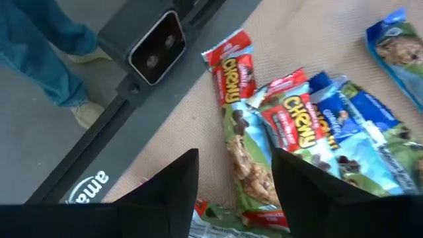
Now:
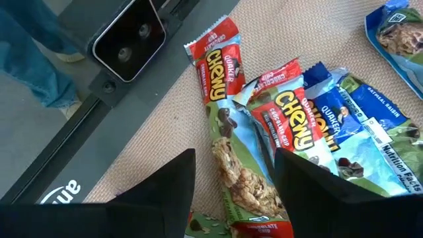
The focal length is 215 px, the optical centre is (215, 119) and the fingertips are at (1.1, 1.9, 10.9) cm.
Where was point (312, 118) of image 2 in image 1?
[316, 120]
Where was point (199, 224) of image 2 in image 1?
[213, 212]
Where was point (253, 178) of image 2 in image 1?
[262, 171]
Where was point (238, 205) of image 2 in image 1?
[249, 195]
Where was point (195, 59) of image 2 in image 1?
[211, 65]
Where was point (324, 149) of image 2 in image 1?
[325, 147]
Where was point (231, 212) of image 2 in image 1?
[242, 202]
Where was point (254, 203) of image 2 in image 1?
[264, 194]
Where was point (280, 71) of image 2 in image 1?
[288, 78]
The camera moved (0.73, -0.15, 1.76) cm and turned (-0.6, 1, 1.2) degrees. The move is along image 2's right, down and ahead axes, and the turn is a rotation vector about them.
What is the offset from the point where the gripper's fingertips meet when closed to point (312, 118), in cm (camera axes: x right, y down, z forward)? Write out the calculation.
Match in image 1: (316, 120)
Lens distortion: small
Corrected for the turn = (316, 120) rotated by (0.6, -1, -1.2) degrees = (311, 116)
Parallax in y = 116 - 118 = -2 px, too small to triangulate
Depth ≈ 11.8 cm
Right of the camera = (x - centre x) × depth / focal length = (312 - 215) × 11.8 / 215 = 5.3 cm
Down from the camera = (y - centre y) × depth / focal length = (118 - 119) × 11.8 / 215 = -0.1 cm
From the fingertips = (right, down, depth) - fingertips = (5.3, -0.1, 11.8) - (1.1, 1.9, 10.9) = (4.2, -2.0, 0.9) cm
Would closing now pinch that exact spot? no
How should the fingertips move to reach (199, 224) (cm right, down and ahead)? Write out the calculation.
Match in image 1: (213, 212)
Lens distortion: small
Corrected for the turn = (213, 212) rotated by (0.6, -1, -1.2) degrees = (211, 209)
Parallax in y = 209 - 224 = -15 px
Pixels from centre = 209 - 119 = 90 px
Depth = (focal length × move down - pixels from centre × move ahead) / parallax = (215 × (-0.15) - 90 × 1.76) / (-15) = (-32.25 - 158.4) / (-15) = -190.65 / (-15) = 12.7 cm
Right of the camera = (x - centre x) × depth / focal length = (199 - 215) × 12.7 / 215 = -0.9 cm
Down from the camera = (y - centre y) × depth / focal length = (224 - 119) × 12.7 / 215 = 6.2 cm
From the fingertips = (right, down, depth) - fingertips = (-0.9, 6.2, 12.7) - (1.1, 1.9, 10.9) = (-2.0, 4.3, 1.8) cm
Would closing now pinch that exact spot? no
